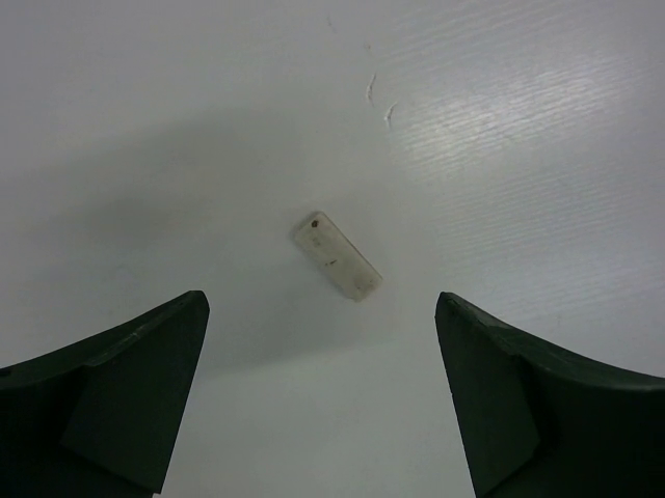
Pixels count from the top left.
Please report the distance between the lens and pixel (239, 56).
0.21 m

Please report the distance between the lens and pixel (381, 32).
0.21 m

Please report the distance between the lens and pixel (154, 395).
0.11 m

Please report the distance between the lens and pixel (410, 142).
0.22 m

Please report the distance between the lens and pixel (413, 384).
0.26 m

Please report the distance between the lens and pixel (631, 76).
0.21 m

